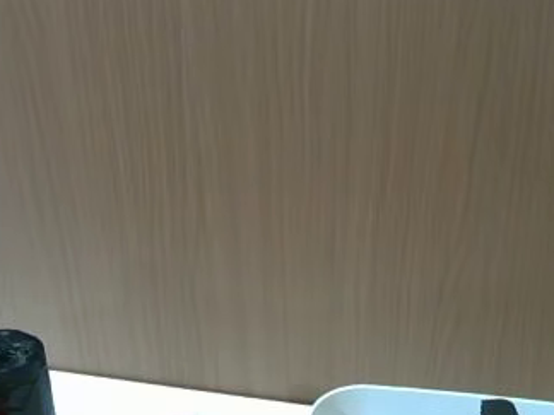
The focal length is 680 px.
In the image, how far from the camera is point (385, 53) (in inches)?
16.33

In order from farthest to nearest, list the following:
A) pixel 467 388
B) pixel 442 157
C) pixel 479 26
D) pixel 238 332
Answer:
pixel 238 332
pixel 467 388
pixel 442 157
pixel 479 26

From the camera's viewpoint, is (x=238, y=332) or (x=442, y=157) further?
(x=238, y=332)

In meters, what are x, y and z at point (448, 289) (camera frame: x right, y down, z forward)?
(0.122, 0.058, 0.470)

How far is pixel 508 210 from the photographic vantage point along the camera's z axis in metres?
0.434

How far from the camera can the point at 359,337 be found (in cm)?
50.7

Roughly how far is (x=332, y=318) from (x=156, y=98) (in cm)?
20.5

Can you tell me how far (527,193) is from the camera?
1.399ft

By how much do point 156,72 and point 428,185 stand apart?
0.197m

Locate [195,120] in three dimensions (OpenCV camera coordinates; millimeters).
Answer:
(-55, -60, 468)

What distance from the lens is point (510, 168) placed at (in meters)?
0.423

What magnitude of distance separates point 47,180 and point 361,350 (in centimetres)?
27.1

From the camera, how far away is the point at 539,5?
1.244ft

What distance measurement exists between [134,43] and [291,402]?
30.4cm

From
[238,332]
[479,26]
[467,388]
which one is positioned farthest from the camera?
[238,332]

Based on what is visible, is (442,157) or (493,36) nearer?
(493,36)

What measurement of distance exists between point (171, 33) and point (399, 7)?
0.487 feet

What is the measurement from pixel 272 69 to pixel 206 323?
0.703ft

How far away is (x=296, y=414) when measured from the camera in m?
0.537

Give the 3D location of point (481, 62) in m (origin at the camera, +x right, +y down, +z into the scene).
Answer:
(0.124, -0.088, 0.401)

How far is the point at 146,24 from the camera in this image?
44.9 centimetres

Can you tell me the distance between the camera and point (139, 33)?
0.453m

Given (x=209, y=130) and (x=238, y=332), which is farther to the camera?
(x=238, y=332)
